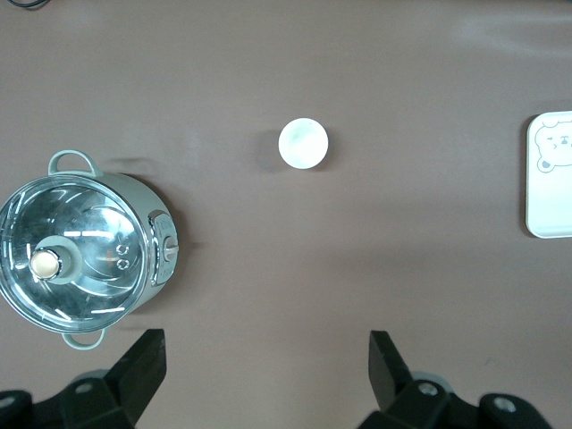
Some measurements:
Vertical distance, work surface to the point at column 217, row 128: 0.0 cm
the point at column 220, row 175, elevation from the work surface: 0.0 cm
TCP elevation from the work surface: 47.4 cm
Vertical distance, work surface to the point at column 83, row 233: 6.4 cm
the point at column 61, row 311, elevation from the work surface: 10.4 cm
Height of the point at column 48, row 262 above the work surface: 18.6 cm
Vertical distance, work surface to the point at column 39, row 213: 11.0 cm
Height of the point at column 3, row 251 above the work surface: 13.8 cm
